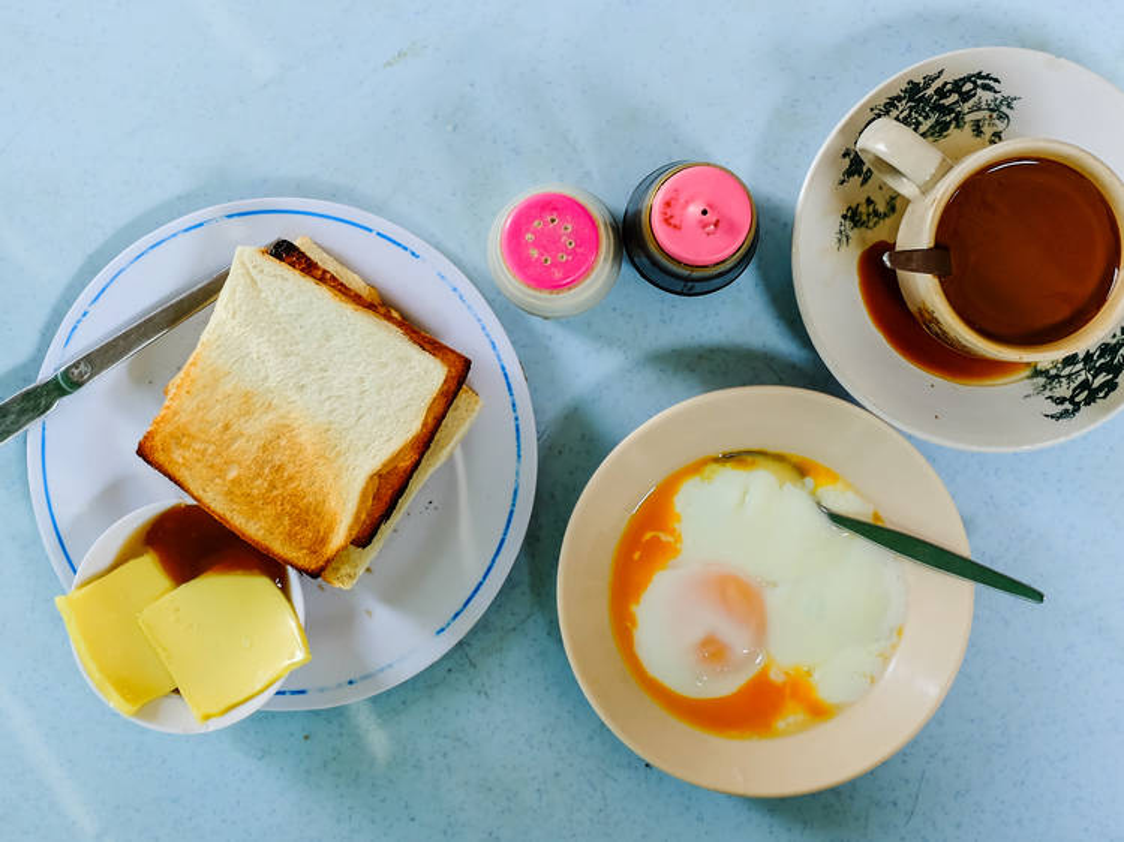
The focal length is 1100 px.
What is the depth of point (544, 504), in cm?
51.0
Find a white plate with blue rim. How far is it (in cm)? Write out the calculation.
Pixel: (436, 519)
Opposite edges: (77, 303), (508, 568)
Apparent span = sqrt((508 - 77)^2 + (568 - 303)^2) = 506 px
Physical span: about 22.4 cm
Depth = focal length * physical span / apparent span = 1100 * 22.4 / 506 = 48.7 cm
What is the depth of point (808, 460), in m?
0.481
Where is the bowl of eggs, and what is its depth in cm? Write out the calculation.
Pixel: (762, 594)
Opposite edges: (660, 414), (860, 773)
Apparent span = sqrt((860 - 660)^2 + (773 - 414)^2) = 411 px
Physical span: about 18.0 cm
Depth = focal length * physical span / apparent span = 1100 * 18.0 / 411 = 48.2 cm
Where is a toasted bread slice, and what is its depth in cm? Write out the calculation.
Pixel: (427, 465)
Opposite edges: (355, 582), (370, 285)
Apparent span = sqrt((370 - 355)^2 + (582 - 285)^2) = 297 px
Physical span: about 12.9 cm
Depth = focal length * physical span / apparent span = 1100 * 12.9 / 297 = 47.8 cm
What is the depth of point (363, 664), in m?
0.493
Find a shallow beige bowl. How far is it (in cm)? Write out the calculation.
Pixel: (875, 483)
Opposite edges: (711, 393), (828, 785)
Apparent span = sqrt((828 - 711)^2 + (785 - 393)^2) = 409 px
Physical span: about 17.6 cm
Depth = focal length * physical span / apparent span = 1100 * 17.6 / 409 = 47.3 cm
